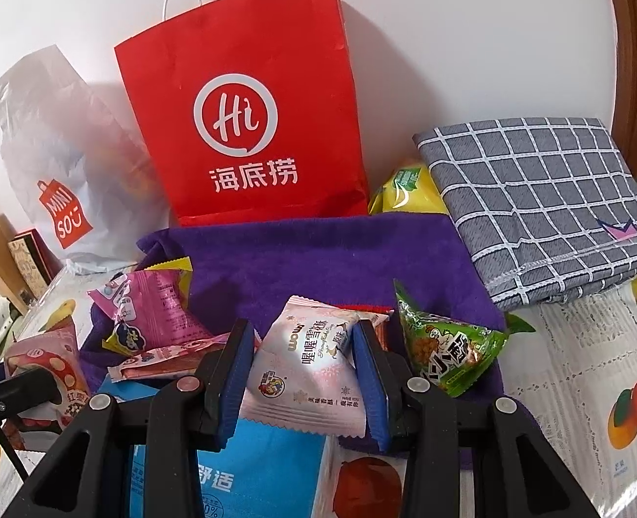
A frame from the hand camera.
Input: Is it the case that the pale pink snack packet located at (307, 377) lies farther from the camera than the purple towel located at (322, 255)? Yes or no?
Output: No.
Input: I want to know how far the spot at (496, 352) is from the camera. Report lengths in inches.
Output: Roughly 5.8 in.
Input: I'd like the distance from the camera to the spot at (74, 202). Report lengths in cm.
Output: Roughly 27.5 cm.
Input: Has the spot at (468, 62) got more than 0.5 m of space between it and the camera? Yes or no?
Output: No.
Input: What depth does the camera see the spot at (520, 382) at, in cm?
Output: Roughly 16.9 cm.
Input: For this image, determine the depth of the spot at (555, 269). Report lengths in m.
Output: Roughly 0.203 m.
